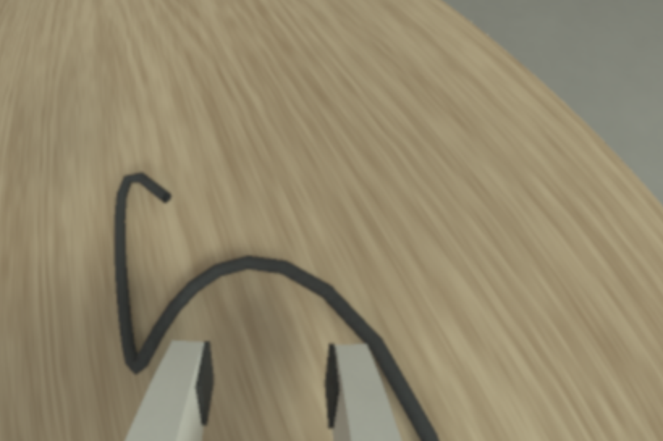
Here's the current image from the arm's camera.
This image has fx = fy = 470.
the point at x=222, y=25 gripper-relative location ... Left by 3.2 centimeters / up by 6.1 centimeters / forward by 18.8 centimeters.
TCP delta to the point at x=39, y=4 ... Left by 22.3 centimeters / up by 8.2 centimeters / forward by 32.5 centimeters.
